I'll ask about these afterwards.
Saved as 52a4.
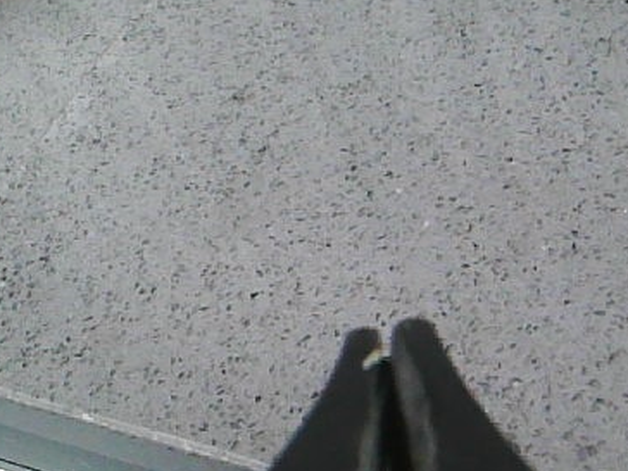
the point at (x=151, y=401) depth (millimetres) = 292
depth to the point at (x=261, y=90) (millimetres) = 366
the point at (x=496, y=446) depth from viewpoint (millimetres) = 83
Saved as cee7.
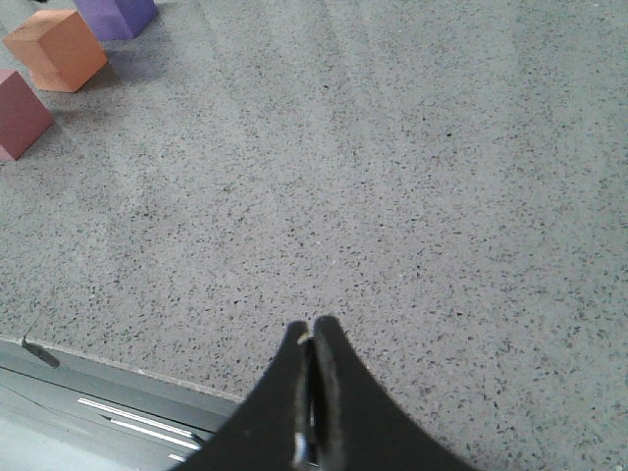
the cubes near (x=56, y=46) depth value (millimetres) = 491
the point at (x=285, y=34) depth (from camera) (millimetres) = 498
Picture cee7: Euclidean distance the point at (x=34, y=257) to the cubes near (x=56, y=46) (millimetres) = 243
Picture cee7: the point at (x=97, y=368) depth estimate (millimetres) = 302
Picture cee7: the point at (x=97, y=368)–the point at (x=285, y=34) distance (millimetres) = 361
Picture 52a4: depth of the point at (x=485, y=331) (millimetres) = 269
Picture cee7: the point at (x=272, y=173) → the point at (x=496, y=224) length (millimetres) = 163
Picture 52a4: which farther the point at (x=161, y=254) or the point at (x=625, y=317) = point at (x=161, y=254)
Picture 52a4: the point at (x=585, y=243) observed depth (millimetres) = 276
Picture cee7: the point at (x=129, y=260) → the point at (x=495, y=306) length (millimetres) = 241
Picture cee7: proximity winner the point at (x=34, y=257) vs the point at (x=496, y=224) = point at (x=496, y=224)
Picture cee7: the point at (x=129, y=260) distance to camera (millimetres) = 342
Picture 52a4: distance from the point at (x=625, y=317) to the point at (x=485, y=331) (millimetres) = 43
